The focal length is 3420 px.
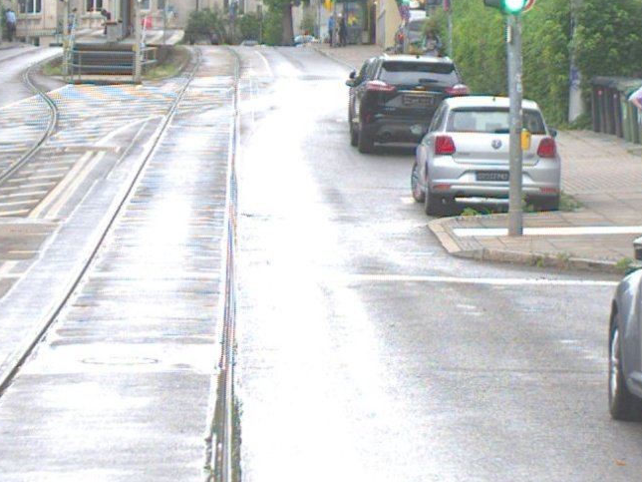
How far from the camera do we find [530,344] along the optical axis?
83.5 feet

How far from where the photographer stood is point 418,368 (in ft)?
76.2

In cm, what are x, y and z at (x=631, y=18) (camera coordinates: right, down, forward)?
(600, -426, 6621)

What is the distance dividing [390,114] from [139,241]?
21.5 meters

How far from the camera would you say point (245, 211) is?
41.4 meters

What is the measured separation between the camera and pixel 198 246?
35.8m

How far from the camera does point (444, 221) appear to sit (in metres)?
40.0

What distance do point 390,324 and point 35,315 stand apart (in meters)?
2.93

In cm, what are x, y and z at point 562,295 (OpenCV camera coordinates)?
(215, 48, 3048)

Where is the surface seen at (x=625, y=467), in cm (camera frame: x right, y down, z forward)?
(153, 113, 1721)

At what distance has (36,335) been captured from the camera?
2547cm

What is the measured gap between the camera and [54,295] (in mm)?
29750

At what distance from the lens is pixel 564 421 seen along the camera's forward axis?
19715mm

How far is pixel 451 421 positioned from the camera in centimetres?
1957
